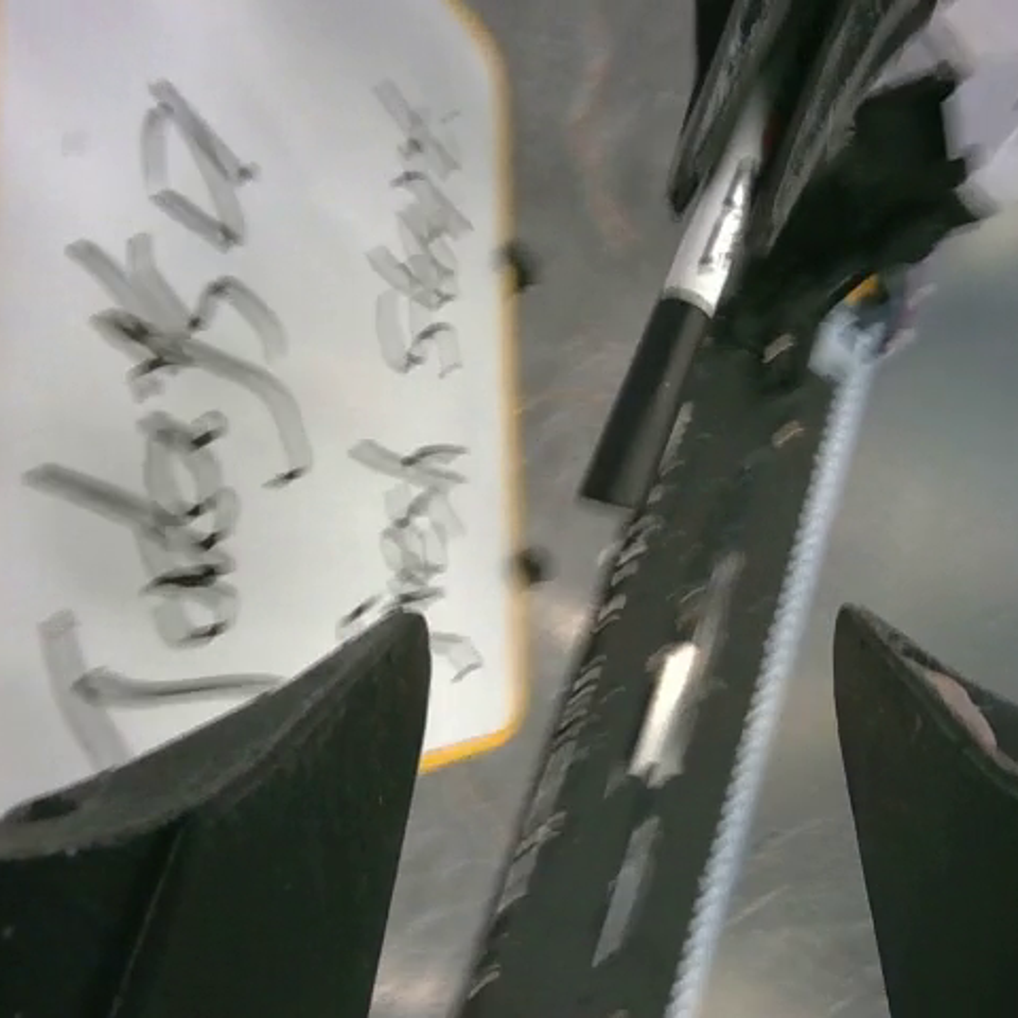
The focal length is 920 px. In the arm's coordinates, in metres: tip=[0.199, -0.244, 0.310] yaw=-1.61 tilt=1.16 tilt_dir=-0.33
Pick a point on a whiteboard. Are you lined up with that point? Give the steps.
Whiteboard: at (244, 465)
Spot straight below the gripper: (245, 670)
Gap right in the image ≈ -0.031 m
Gap up in the image ≈ 0.057 m
Image right, in the arm's axes = (cos(yaw), sin(yaw)) = (cos(-1.61), sin(-1.61)) = (-0.039, -0.999)
Image up, in the arm's axes = (-sin(yaw), cos(yaw)) = (0.999, -0.039)
Move = gap right · image right + gap up · image up = -0.031 · (-0.039, -0.999) + 0.057 · (0.999, -0.039) = (0.058, 0.029) m
Goal = tip + move = (0.199, -0.244) + (0.058, 0.029) = (0.257, -0.215) m
Distance to move = √(0.058² + 0.029²) = 0.065 m
Lined up (within 0.02 m)? 0.065 ≥ 0.02, so no
